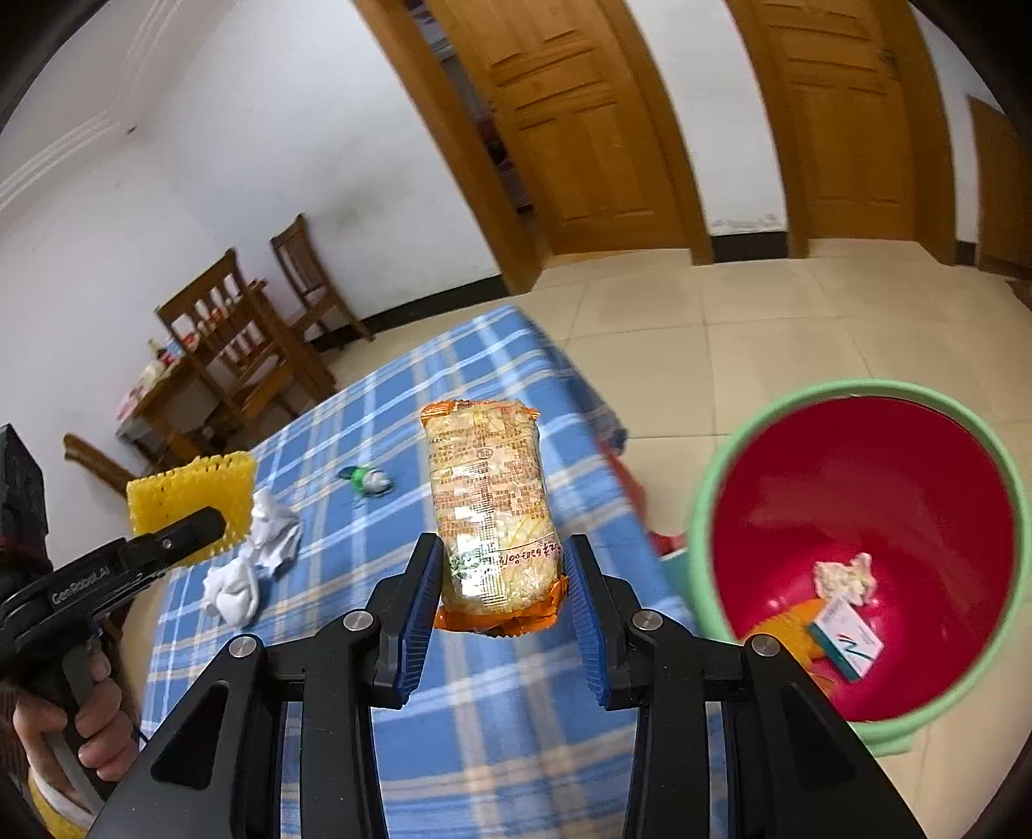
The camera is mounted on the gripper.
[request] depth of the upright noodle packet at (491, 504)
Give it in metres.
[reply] It's 0.126 metres away.
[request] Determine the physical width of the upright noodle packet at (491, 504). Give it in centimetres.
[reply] Around 3.7 centimetres, I'd say.
